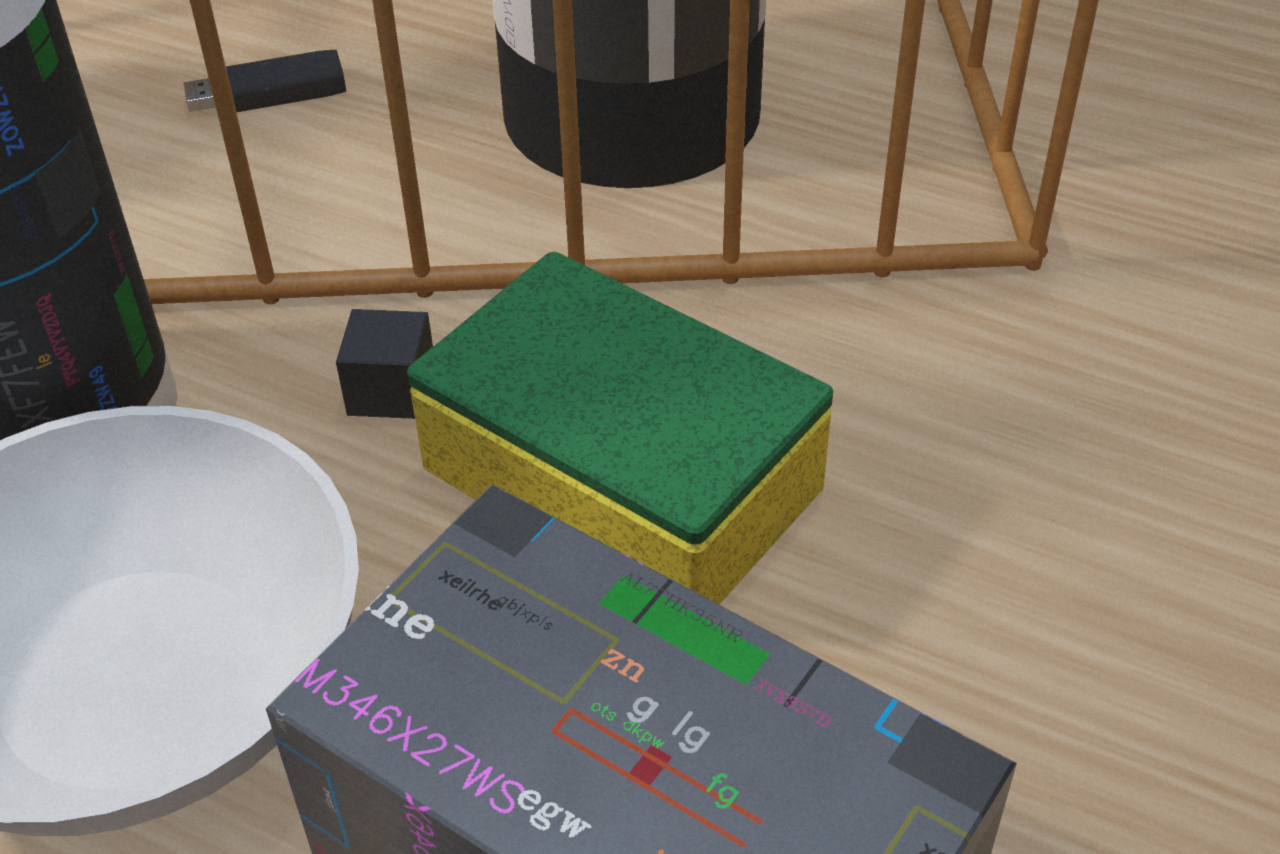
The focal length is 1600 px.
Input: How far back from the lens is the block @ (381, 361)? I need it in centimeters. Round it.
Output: 43 centimetres
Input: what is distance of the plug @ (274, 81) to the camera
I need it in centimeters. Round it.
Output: 55 centimetres
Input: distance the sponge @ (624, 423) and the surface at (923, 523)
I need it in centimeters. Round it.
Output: 9 centimetres
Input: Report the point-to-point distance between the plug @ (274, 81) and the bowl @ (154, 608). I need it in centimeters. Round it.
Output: 22 centimetres
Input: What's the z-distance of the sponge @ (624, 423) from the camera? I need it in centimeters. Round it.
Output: 39 centimetres
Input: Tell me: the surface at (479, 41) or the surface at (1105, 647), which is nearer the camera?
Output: the surface at (1105, 647)
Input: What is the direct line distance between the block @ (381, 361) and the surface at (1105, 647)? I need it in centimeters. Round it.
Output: 20 centimetres
